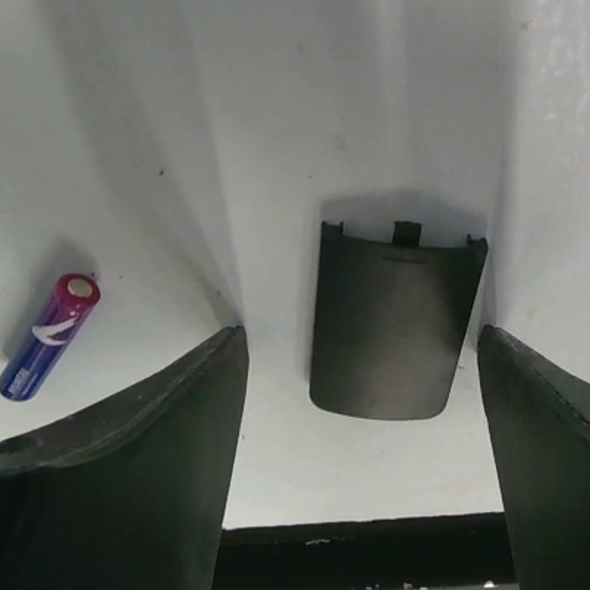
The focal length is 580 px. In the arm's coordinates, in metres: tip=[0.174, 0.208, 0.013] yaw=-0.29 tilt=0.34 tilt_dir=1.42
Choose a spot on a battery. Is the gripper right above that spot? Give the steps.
Battery: at (75, 295)
Spot straight below the gripper: (362, 342)
Error right in the image ≈ -0.067 m
Error up in the image ≈ 0.020 m
Image right, in the arm's axes = (cos(yaw), sin(yaw)) = (cos(-0.29), sin(-0.29)) = (0.958, -0.286)
Image up, in the arm's axes = (-sin(yaw), cos(yaw)) = (0.286, 0.958)
Move = error right × image right + error up × image up = -0.067 × (0.958, -0.286) + 0.020 × (0.286, 0.958) = (-0.058, 0.038) m
New position = tip + move = (0.174, 0.208) + (-0.058, 0.038) = (0.116, 0.246) m
Length of the move = √((-0.058)² + 0.038²) = 0.069 m
Lined up (within 0.02 m)? 0.069 ≥ 0.02, so no
